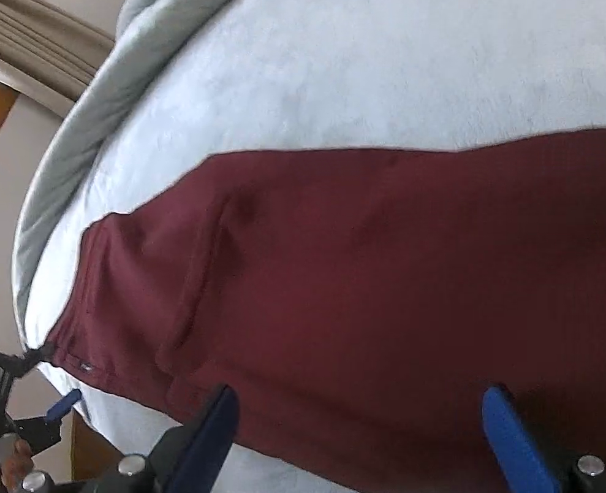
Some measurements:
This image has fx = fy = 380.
From this vantage point, how far off is the surface at column 334, row 362 (cm)?

17.6 centimetres

Estimate how far from the lens the surface at column 250, row 365 is. Report lengths in cm.

20.8 centimetres

Which is closer: the surface at column 406, row 122, the surface at column 350, row 281?

the surface at column 350, row 281

quick check: the surface at column 425, row 324 or the surface at column 340, row 37 closer to cam?

the surface at column 425, row 324

the camera and the surface at column 337, row 39 less than 17 centimetres apart?

nope

